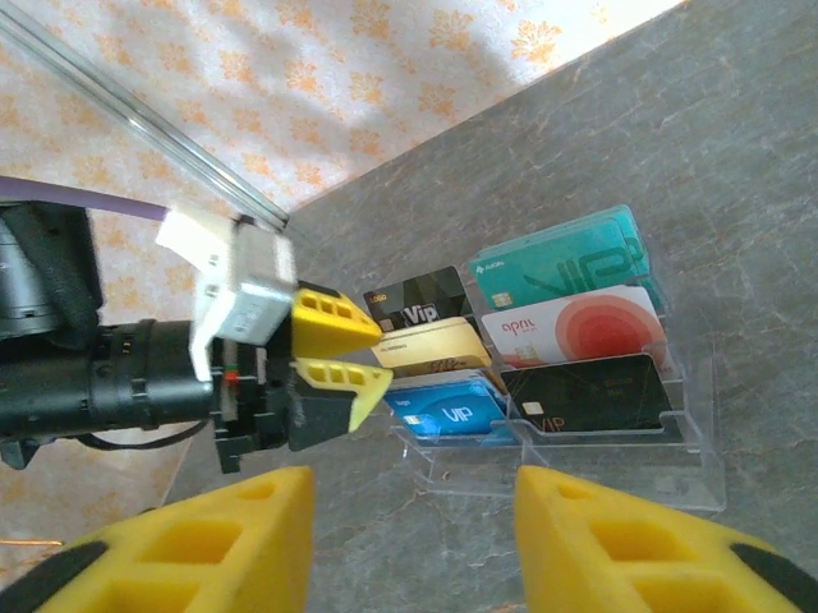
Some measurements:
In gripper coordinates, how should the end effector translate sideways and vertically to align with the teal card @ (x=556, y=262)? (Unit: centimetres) right 7.4 cm, then down 2.3 cm
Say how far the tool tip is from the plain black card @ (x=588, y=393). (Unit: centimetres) about 19.5 cm
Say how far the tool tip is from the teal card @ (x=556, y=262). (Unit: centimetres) about 19.0 cm
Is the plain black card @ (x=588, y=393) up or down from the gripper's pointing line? down
